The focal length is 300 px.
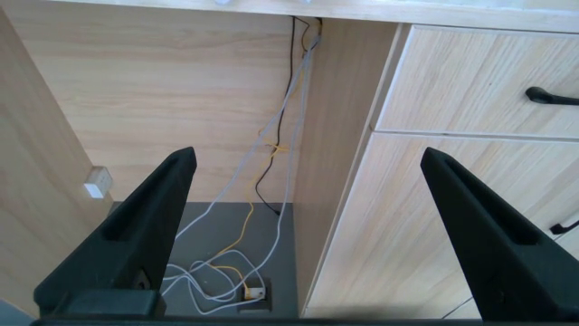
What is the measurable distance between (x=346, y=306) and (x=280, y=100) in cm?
55.7

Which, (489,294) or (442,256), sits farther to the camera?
(442,256)

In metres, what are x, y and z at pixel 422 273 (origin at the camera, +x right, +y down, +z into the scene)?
(0.279, 0.205, 0.612)

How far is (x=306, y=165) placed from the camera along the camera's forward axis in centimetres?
81.4

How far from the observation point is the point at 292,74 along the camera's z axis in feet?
2.475

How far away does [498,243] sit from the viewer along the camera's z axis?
0.084 metres

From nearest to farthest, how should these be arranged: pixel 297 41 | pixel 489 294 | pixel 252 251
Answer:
pixel 489 294
pixel 297 41
pixel 252 251

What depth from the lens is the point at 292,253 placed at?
1.032m

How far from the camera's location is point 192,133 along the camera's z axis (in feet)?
2.953

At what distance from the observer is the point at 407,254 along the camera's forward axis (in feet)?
1.819

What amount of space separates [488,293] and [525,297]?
1.5 centimetres

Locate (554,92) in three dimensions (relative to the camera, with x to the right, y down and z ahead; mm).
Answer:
(303, -92, 335)

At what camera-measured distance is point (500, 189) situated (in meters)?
0.474

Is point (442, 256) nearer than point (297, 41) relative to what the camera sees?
Yes

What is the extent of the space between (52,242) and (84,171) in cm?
22.5

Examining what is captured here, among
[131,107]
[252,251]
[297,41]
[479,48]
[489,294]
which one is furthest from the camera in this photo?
[252,251]

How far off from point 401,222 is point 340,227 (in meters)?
0.098

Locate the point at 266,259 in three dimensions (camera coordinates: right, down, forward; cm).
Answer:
(-7.1, 29.3, 101.0)

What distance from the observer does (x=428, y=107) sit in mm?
344

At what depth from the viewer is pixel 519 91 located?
1.091 feet

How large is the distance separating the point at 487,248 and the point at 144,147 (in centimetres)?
99.6

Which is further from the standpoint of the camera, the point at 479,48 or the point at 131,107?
the point at 131,107

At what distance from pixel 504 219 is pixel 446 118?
0.305 m
